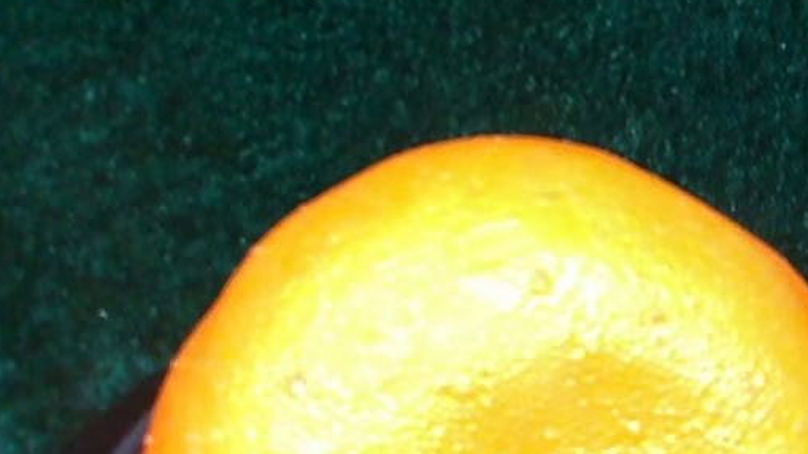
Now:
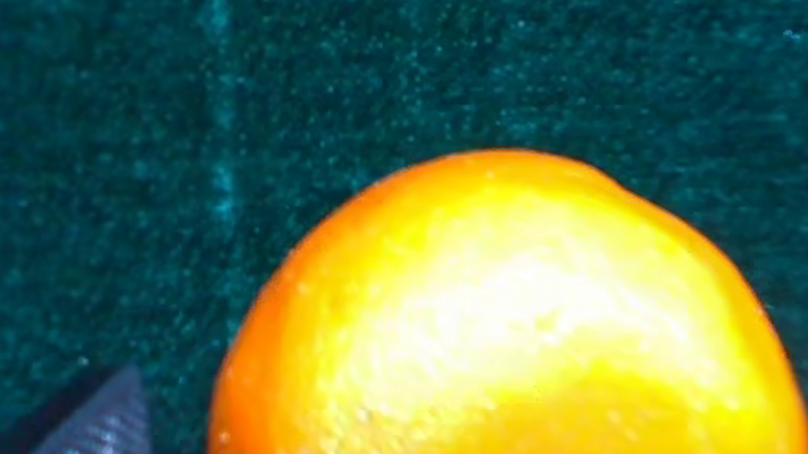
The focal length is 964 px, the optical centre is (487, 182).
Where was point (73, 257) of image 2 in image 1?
out of view
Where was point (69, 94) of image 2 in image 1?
out of view
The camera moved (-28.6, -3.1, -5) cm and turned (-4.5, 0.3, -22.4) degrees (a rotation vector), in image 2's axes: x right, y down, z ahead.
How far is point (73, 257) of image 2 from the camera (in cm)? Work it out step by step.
In image 1: out of view, so can't triangulate
Estimated depth ≈ 15.1 cm
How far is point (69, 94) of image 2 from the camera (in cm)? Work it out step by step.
In image 1: out of view, so can't triangulate
Estimated depth ≈ 15.0 cm
